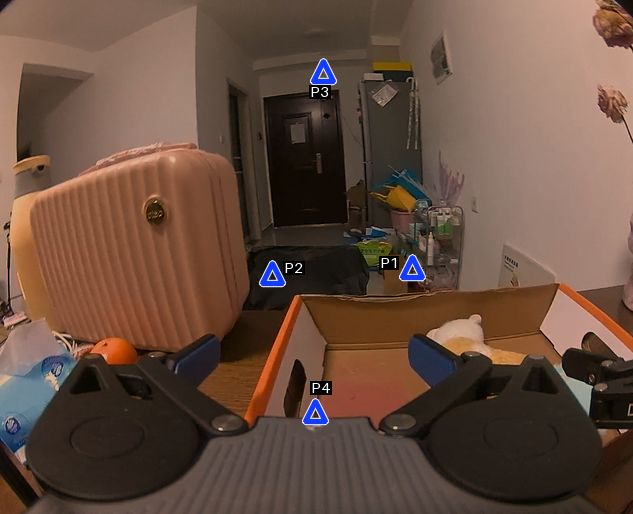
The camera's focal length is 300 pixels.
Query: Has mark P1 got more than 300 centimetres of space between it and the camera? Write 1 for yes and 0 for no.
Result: 0
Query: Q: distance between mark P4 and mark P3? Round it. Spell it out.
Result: four hundred seventy-nine centimetres
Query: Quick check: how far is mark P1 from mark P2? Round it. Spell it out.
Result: one hundred thirty centimetres
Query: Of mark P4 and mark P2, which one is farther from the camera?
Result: mark P2
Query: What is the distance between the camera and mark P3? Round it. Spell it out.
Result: three hundred eighty-eight centimetres
